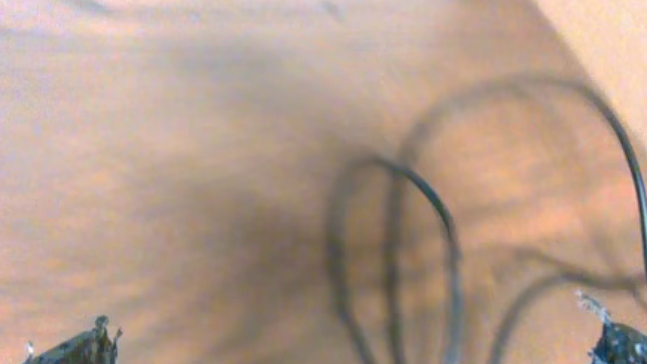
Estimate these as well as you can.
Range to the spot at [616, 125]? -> Roughly 0.393 m.
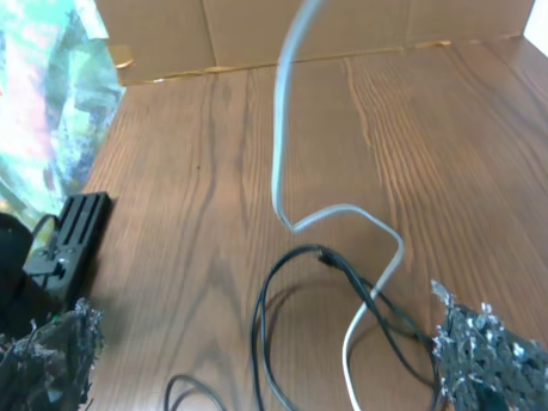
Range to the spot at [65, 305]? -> Roughly 0.424 m.
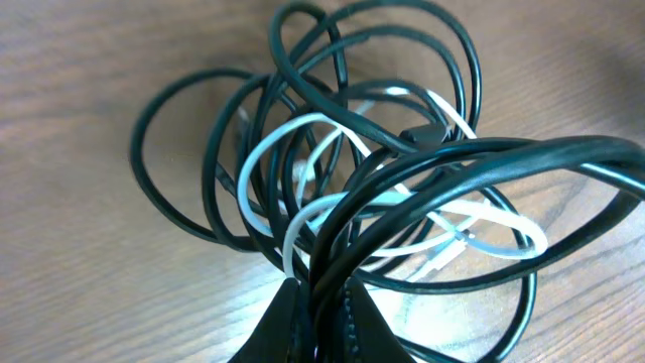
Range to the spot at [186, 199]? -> Roughly 0.217 m.
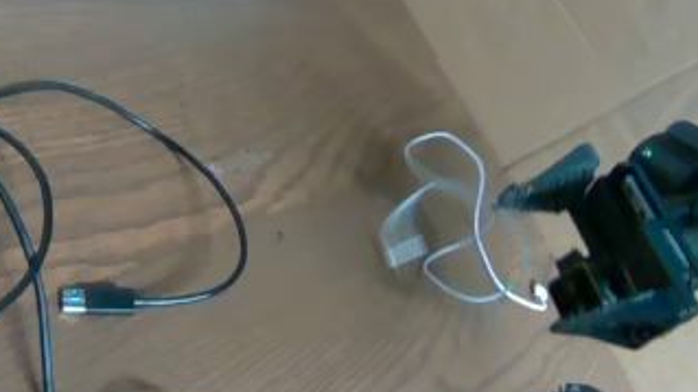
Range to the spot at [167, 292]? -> Roughly 0.427 m.
